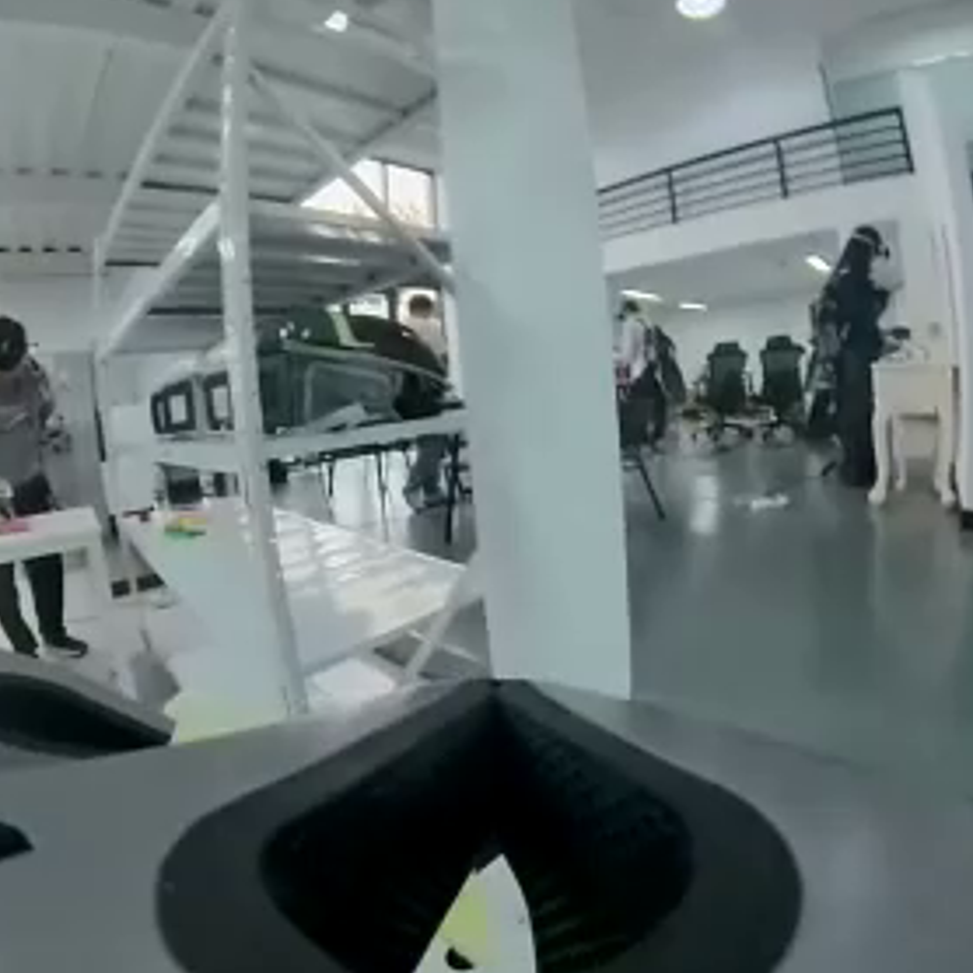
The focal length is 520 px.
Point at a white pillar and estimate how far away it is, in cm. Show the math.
Pixel: (533, 250)
Edges: (451, 264), (605, 251)
Apparent size = √((605 − 451)² + (264 − 251)²) = 155 px
Physical size ≈ 32.6 cm
Distance = focal length × physical size / apparent size = 520 × 32.6 / 155 = 109.4 cm
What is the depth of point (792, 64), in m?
4.84
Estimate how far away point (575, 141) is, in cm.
104.7
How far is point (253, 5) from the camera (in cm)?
80.2
